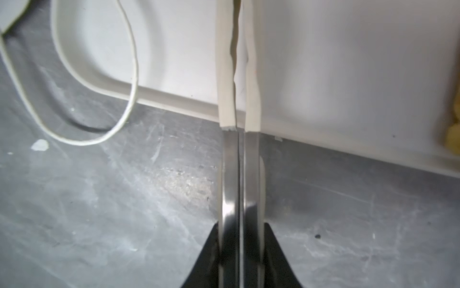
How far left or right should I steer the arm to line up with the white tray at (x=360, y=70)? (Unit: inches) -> right by 3.1 inches
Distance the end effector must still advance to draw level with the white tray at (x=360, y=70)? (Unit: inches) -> 1.9 inches
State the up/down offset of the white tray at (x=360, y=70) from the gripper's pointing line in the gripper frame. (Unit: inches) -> up by 3.1 inches
